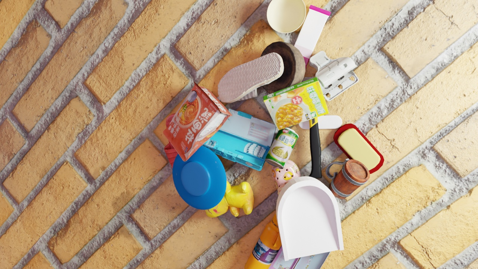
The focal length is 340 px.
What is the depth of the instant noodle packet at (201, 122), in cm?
114.7
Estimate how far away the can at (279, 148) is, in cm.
109.7
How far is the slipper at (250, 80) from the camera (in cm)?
109.2
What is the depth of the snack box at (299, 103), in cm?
103.3
